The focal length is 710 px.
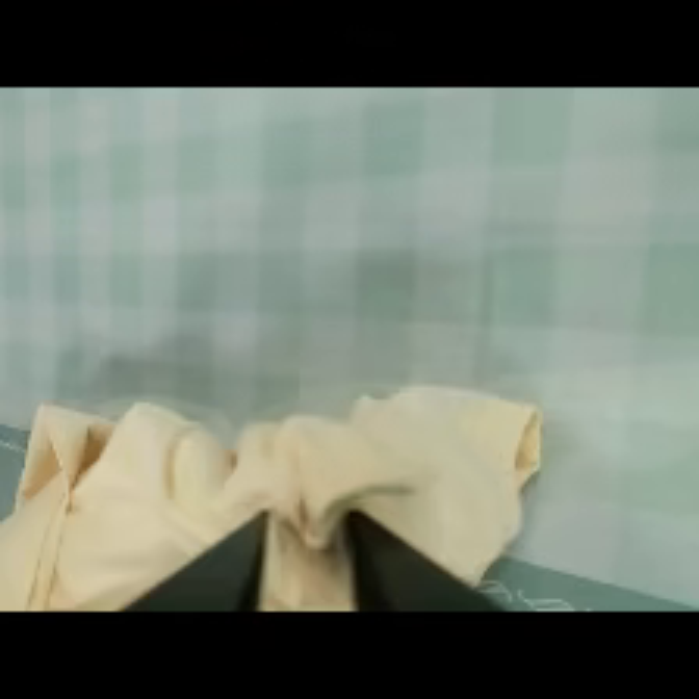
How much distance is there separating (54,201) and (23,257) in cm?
6.8

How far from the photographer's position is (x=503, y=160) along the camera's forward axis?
35.4 cm

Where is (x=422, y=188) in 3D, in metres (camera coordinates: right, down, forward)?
(0.064, -0.107, 0.383)

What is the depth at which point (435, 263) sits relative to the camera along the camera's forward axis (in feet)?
1.25

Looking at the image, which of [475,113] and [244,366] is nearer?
[475,113]

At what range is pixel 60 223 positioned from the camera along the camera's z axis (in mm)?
594

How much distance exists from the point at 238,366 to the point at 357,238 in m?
0.12

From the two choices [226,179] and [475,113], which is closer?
[475,113]

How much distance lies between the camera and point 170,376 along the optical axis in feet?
1.72

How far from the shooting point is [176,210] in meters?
0.51

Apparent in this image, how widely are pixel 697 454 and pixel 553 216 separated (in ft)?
0.41

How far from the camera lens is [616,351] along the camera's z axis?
0.33 metres

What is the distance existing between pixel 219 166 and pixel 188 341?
0.399 ft

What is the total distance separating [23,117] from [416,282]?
41.5 centimetres

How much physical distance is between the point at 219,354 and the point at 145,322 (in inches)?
3.21

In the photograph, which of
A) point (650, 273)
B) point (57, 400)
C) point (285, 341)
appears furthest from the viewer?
point (57, 400)

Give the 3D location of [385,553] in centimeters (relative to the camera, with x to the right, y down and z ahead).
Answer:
(1.8, 3.7, 16.1)

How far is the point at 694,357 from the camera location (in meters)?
0.31

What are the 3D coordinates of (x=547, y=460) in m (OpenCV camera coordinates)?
(0.119, 0.035, 0.349)

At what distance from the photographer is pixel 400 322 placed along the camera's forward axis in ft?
1.30

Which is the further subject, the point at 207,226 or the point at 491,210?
the point at 207,226

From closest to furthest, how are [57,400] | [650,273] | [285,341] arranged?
[650,273] → [285,341] → [57,400]

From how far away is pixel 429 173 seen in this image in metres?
0.38
